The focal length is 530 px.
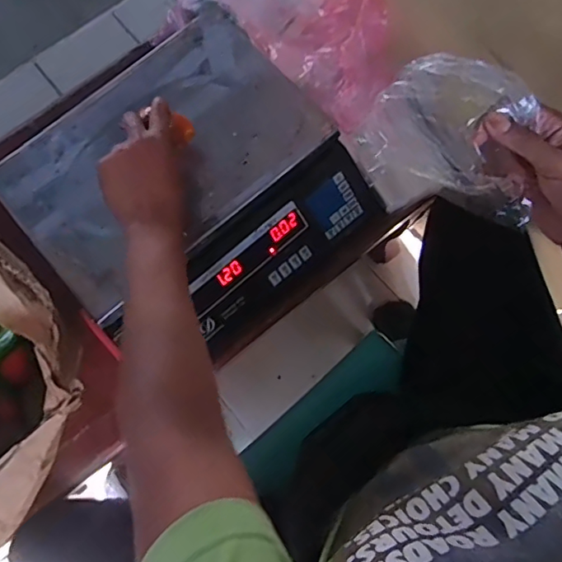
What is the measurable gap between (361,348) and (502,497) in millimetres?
394

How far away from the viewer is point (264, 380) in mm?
1063

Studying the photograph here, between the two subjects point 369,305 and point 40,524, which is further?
point 369,305

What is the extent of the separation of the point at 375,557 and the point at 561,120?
32.8 cm

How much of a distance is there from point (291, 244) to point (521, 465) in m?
0.386

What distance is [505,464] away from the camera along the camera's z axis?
306 millimetres

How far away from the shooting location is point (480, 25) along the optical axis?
495 mm

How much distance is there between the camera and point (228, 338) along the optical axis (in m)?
0.636

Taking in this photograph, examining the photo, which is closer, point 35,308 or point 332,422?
point 35,308

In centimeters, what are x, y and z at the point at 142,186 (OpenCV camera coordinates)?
(-12.7, -8.7, 49.6)

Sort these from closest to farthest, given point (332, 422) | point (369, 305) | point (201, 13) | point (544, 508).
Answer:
1. point (544, 508)
2. point (332, 422)
3. point (201, 13)
4. point (369, 305)

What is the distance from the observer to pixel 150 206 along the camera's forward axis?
49.5cm

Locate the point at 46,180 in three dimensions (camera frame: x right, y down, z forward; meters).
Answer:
(-0.263, -0.113, 0.607)

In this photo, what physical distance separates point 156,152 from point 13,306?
0.185 meters

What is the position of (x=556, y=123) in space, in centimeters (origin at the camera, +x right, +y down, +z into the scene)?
(20.6, -11.8, 39.1)

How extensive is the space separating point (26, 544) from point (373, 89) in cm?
63.5

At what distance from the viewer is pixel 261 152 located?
1.959 feet

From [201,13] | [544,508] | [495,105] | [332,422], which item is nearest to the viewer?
[544,508]

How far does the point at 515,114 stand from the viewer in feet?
1.276

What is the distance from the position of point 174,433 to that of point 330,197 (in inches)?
15.24

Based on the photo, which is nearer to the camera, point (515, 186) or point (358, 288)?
point (515, 186)

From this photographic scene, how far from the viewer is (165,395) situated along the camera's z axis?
334 millimetres

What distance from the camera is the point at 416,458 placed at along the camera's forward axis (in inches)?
16.31
